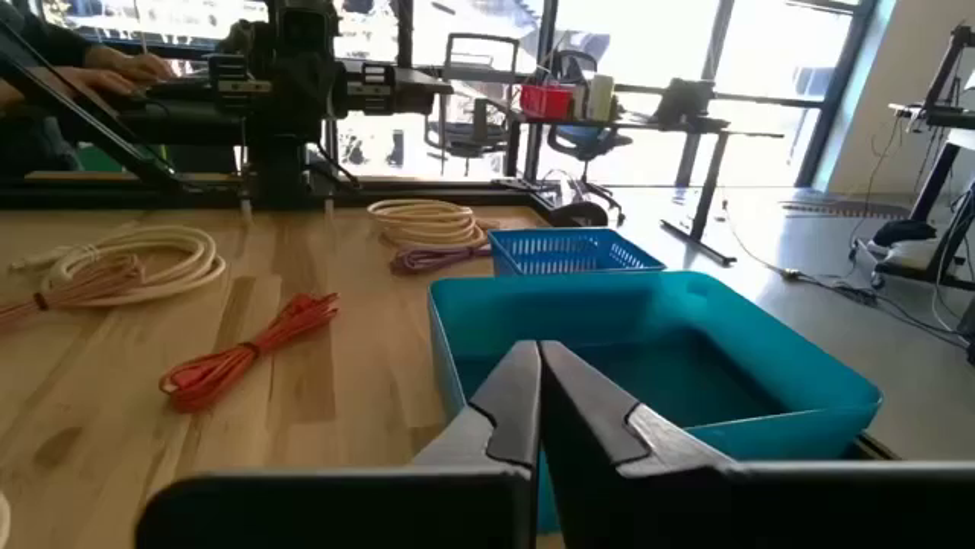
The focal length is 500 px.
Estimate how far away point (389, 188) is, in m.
0.774
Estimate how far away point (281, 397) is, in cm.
33.6
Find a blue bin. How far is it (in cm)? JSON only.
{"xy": [672, 334], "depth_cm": 41.9}
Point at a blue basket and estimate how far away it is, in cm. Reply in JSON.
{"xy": [533, 250], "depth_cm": 53.3}
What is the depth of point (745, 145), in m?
4.395
